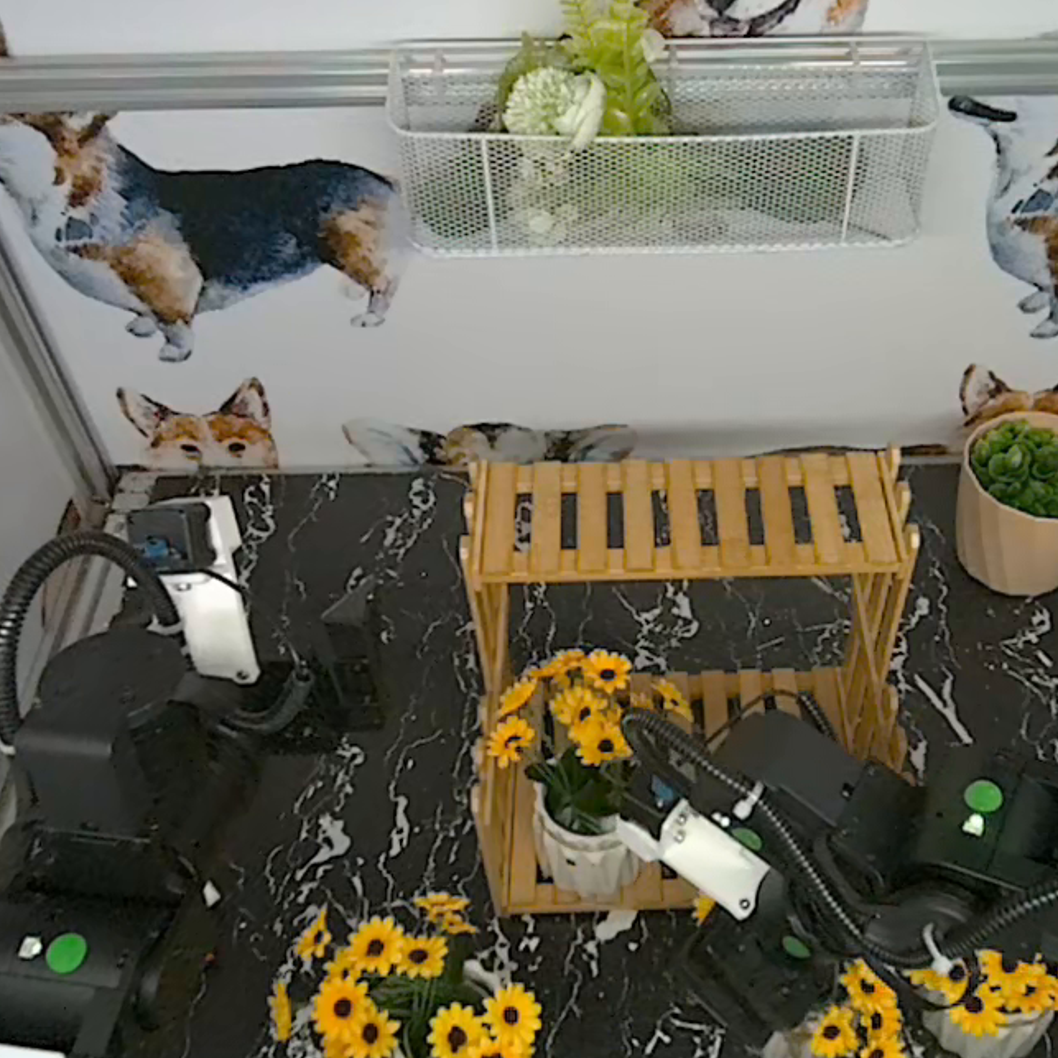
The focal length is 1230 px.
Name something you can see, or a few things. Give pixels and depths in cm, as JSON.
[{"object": "tan pot green plant", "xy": [1035, 491], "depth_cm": 106.4}, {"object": "wooden slatted plant shelf", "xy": [792, 517], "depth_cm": 82.2}, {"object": "green fern white flower", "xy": [598, 78], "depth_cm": 83.4}]
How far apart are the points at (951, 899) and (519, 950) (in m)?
0.50
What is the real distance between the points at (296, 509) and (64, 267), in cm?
29.6
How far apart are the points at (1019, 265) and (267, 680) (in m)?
0.81
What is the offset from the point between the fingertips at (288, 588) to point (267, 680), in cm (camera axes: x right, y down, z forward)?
1.6, 4.4, -9.5
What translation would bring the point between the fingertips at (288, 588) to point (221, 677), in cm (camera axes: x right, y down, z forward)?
-0.5, 4.2, -9.8
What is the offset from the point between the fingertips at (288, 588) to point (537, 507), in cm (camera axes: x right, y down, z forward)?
13.1, -5.3, 12.8
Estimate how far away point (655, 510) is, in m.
0.82
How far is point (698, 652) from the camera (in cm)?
110.3
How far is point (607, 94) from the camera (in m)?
0.83
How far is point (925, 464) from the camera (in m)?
1.26
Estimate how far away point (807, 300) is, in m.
1.13
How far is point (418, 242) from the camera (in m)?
0.93
